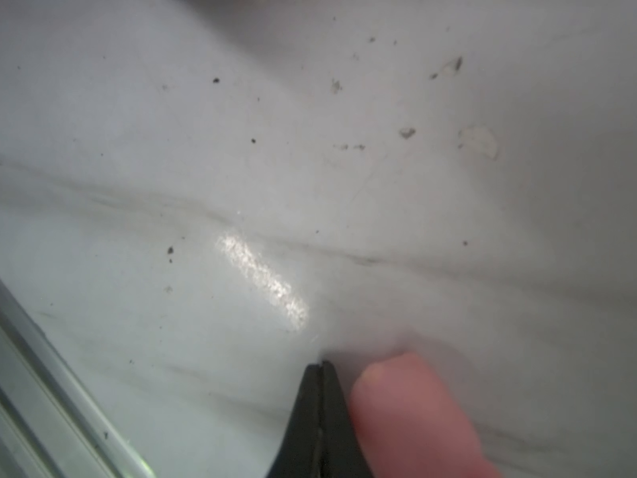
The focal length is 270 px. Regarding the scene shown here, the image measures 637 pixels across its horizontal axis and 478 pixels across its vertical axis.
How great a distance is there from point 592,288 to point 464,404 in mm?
52

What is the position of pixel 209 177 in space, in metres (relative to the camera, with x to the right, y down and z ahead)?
(-0.044, -0.023, 0.106)

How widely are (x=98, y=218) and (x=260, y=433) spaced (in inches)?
4.35

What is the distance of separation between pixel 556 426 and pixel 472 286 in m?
0.05

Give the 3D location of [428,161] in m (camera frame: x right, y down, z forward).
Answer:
(0.037, -0.025, 0.089)

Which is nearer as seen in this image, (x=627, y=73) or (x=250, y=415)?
(x=627, y=73)

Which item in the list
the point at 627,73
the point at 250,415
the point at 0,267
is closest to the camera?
the point at 627,73

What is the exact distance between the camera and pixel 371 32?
9.0cm

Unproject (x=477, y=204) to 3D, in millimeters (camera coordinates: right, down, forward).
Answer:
(52, -11, 87)

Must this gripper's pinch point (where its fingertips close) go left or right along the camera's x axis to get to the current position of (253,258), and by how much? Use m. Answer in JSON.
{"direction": "left", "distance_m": 0.024}

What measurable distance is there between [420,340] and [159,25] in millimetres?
154

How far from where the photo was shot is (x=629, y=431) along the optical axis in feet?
0.27

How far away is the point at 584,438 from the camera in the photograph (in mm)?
85

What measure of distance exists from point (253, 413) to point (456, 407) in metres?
0.07

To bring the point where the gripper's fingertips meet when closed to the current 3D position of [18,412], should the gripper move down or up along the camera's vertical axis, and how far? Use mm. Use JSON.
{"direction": "down", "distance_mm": 36}

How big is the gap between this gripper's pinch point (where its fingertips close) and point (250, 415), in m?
0.03

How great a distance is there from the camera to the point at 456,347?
0.300ft

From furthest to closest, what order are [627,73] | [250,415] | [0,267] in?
[0,267] → [250,415] → [627,73]

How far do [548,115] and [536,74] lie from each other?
13mm

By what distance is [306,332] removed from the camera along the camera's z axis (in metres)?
0.10

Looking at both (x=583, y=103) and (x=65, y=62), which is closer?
(x=583, y=103)

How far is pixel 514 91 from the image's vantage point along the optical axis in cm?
8.3

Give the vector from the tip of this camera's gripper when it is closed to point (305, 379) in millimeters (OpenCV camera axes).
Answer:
(-3, -5, -12)

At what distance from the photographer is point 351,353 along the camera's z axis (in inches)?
3.89

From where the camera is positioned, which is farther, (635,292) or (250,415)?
(250,415)

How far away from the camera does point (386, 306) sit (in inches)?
3.75

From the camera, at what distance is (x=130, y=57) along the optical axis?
0.11 m
